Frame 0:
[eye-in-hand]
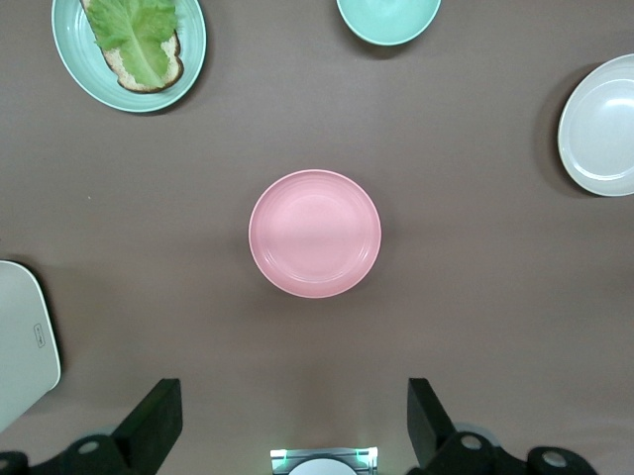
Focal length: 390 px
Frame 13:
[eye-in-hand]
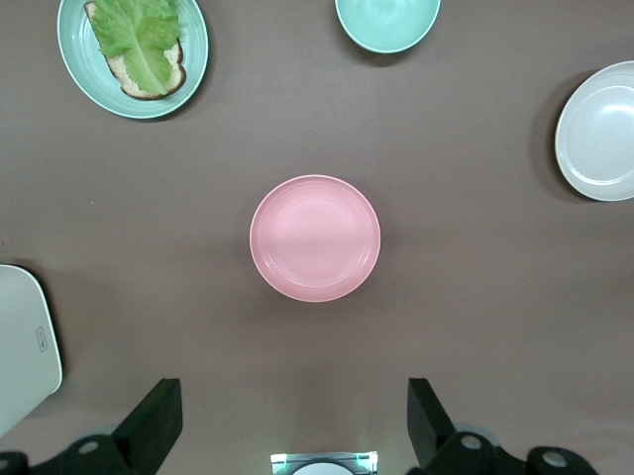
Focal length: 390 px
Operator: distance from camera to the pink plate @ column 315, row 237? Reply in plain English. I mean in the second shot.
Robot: I'd estimate 602 millimetres.
